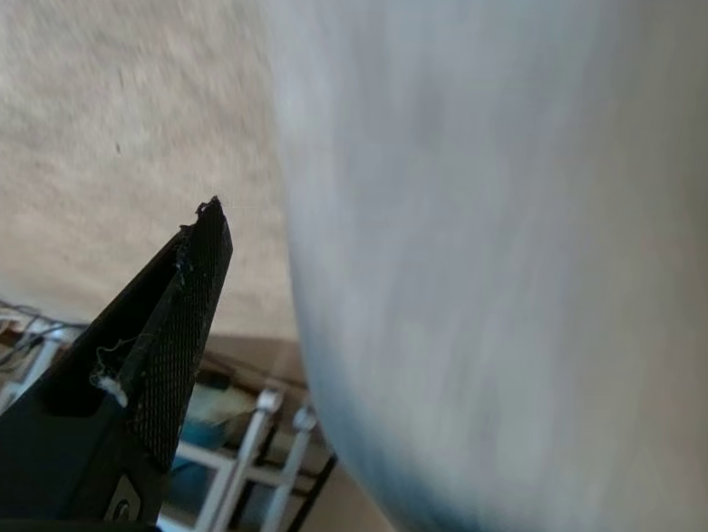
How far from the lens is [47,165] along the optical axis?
1.308 feet

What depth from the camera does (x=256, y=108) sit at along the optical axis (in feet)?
0.800

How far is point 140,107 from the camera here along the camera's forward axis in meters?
0.279

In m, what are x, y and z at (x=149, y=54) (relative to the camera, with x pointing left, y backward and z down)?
(0.078, -0.237, -0.082)

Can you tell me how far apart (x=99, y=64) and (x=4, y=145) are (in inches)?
6.71

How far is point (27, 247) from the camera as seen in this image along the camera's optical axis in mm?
675

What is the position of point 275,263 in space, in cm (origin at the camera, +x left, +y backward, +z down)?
(5.3, -42.5, -0.1)

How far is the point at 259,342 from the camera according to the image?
749mm

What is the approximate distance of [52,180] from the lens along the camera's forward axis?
42.5 cm

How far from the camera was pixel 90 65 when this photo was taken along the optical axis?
0.261 m

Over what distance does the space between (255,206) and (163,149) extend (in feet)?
0.188

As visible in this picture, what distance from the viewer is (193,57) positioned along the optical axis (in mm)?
229

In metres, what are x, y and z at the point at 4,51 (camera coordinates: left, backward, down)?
(0.153, -0.276, -0.095)

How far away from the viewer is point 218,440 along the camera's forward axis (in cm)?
130.6

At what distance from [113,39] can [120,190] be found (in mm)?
174
